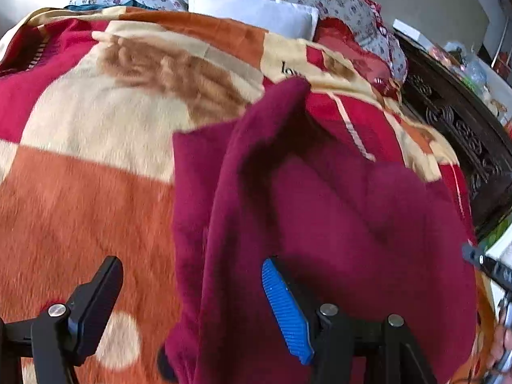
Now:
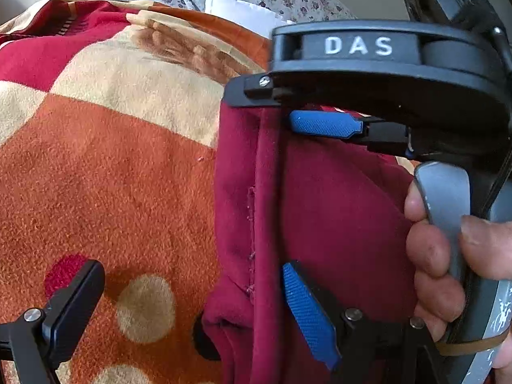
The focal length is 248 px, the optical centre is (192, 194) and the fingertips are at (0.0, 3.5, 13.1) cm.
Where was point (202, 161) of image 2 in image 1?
[163, 198]
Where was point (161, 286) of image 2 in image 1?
[128, 322]
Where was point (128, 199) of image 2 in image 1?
[96, 245]
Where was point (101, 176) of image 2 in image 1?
[70, 226]
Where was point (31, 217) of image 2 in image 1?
[18, 271]
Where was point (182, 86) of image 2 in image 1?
[139, 119]
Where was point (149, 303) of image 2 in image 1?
[119, 336]
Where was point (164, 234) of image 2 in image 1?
[129, 275]
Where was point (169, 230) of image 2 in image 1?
[134, 271]
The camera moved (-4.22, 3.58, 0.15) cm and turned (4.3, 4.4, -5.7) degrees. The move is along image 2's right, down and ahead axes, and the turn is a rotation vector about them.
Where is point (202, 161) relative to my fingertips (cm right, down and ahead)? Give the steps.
In image 1: (163, 198)
Lens distortion: small
Without the rotation = (163, 198) rotated by (-4.3, -4.4, 5.7) degrees = (142, 213)
Disparity in x = 142 - 202 = -60 px
Pixels from centre = 142 - 192 = -50 px
Depth = (focal length * move right - pixels from centre * move ahead) / disparity = (248 * (-4.22) - (-50) * 0.15) / (-60) = (-1046.56 - (-7.5)) / (-60) = -1039.06 / (-60) = 17.3 cm
Right of the camera = (x - centre x) * depth / focal length = (202 - 192) * 17.3 / 248 = 0.7 cm
Down from the camera = (y - centre y) * depth / focal length = (161 - 194) * 17.3 / 248 = -2.3 cm
From the fingertips = (right, down, depth) - fingertips = (0.7, -2.3, 17.3) - (0.0, 3.5, 13.1) = (0.7, -5.8, 4.2) cm
Would closing now pinch that exact spot? no
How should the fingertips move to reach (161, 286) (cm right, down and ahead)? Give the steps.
In image 1: (128, 322)
Lens distortion: too large to triangulate
Estimated depth ≈ 12.5 cm
Right of the camera ≈ -1.7 cm
Down from the camera ≈ 5.0 cm
From the fingertips = (right, down, depth) - fingertips = (-1.7, 5.0, 12.5) - (0.0, 3.5, 13.1) = (-1.7, 1.5, -0.6) cm
Would closing now pinch that exact spot? maybe
